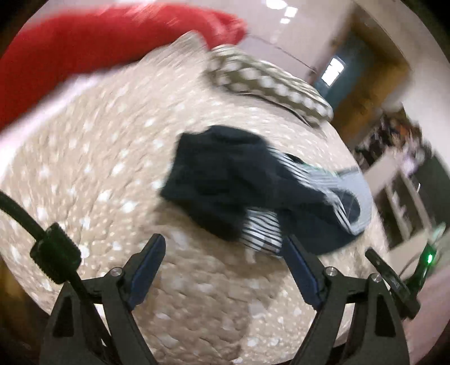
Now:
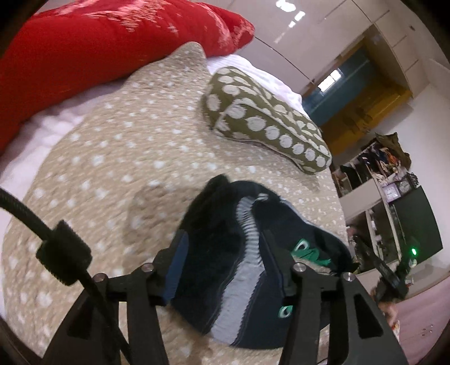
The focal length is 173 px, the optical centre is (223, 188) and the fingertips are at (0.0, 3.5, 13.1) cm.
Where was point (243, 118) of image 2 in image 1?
[238, 69]
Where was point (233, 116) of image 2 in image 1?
[230, 70]
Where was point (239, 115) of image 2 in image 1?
[234, 68]
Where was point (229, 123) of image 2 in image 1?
[228, 77]
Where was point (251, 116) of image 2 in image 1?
[245, 68]
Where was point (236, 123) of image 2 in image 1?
[233, 75]
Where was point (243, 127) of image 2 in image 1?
[239, 78]
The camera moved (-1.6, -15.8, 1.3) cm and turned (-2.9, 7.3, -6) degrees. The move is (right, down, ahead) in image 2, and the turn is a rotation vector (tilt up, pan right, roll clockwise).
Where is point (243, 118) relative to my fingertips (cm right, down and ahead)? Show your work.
In image 1: (238, 69)
Lens distortion: too large to triangulate
Depth ≈ 31.7 cm
Right of the camera ≈ 3.7 cm
Down from the camera ≈ -13.7 cm
Offset = (right, down, depth) - fingertips = (3.7, -13.7, 31.7) - (0.0, 3.5, 13.1) = (3.7, -17.2, 18.6) cm
Is that point where the fingertips would close? no
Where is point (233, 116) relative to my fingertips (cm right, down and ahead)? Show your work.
In image 1: (230, 70)
Lens distortion: too large to triangulate
Depth ≈ 31.6 cm
Right of the camera ≈ 1.9 cm
Down from the camera ≈ -14.2 cm
Offset = (right, down, depth) - fingertips = (1.9, -14.2, 31.6) - (0.0, 3.5, 13.1) = (1.9, -17.7, 18.5) cm
Is that point where the fingertips would close? no
